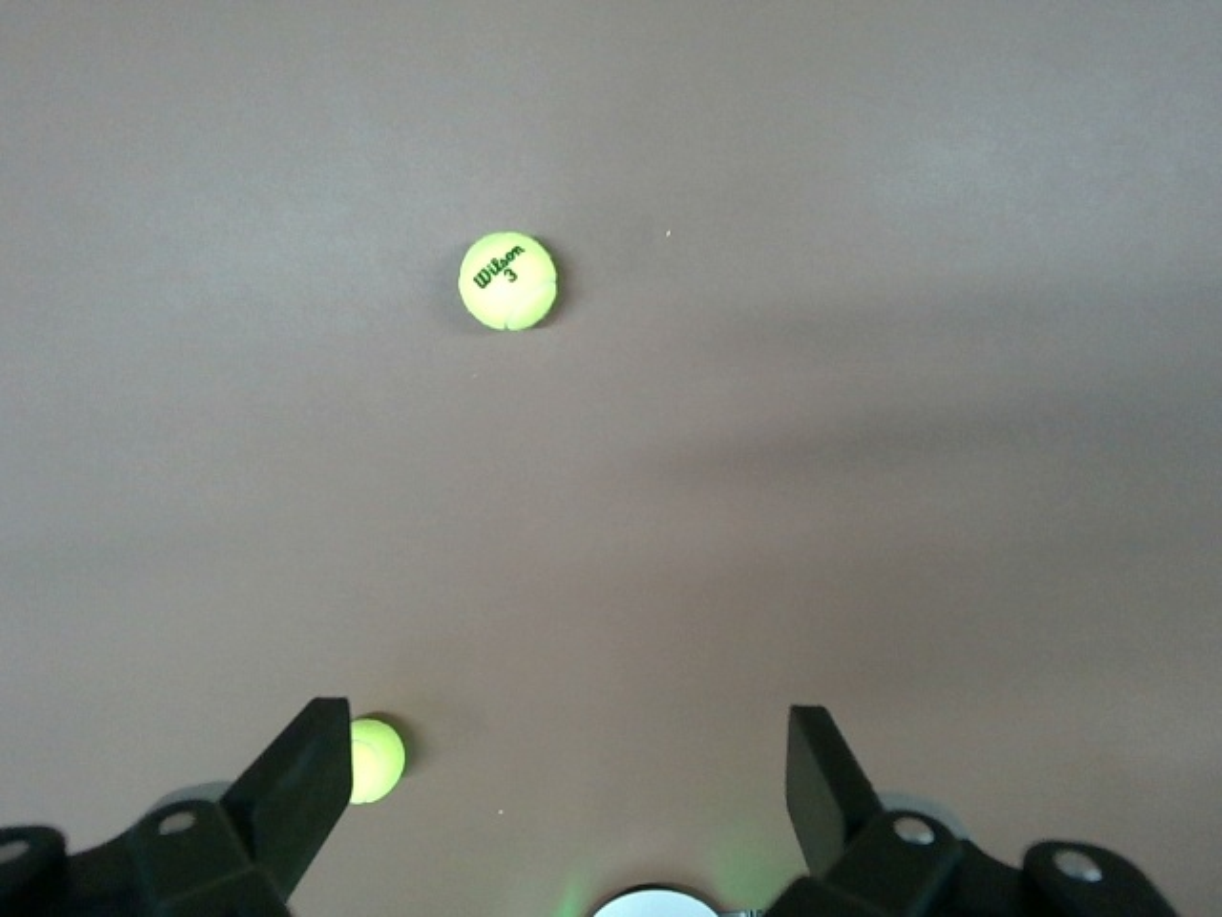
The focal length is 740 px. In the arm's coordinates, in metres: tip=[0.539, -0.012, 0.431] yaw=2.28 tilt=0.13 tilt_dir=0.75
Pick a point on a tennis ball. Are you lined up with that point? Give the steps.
Tennis ball: at (506, 276)
Spot straight below the gripper: (600, 427)
Error right in the image ≈ -0.059 m
Error up in the image ≈ 0.115 m
Image right, in the arm's axes = (cos(yaw), sin(yaw)) = (cos(2.28), sin(2.28)) = (-0.651, 0.759)
Image up, in the arm's axes = (-sin(yaw), cos(yaw)) = (-0.759, -0.651)
Move = error right × image right + error up × image up = -0.059 × (-0.651, 0.759) + 0.115 × (-0.759, -0.651) = (-0.049, -0.120) m
Target = tip + move = (0.539, -0.012) + (-0.049, -0.120) = (0.490, -0.132) m
Length of the move = √((-0.049)² + (-0.120)²) = 0.130 m
Lined up (within 0.02 m)? 0.130 ≥ 0.02, so no
